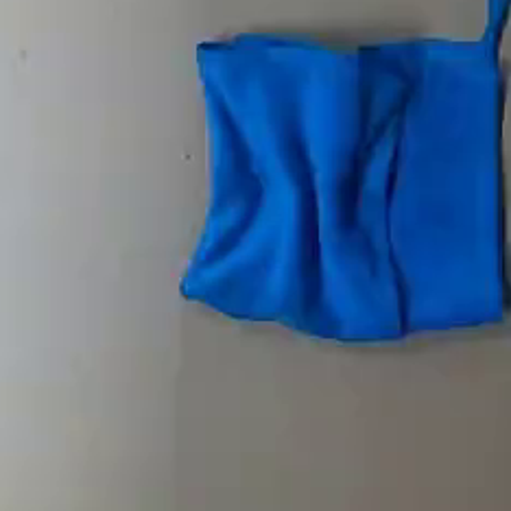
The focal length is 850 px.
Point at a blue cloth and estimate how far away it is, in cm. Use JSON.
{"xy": [354, 219], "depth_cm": 41.9}
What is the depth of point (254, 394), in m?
0.456
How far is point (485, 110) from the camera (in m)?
0.412
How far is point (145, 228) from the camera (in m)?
0.438
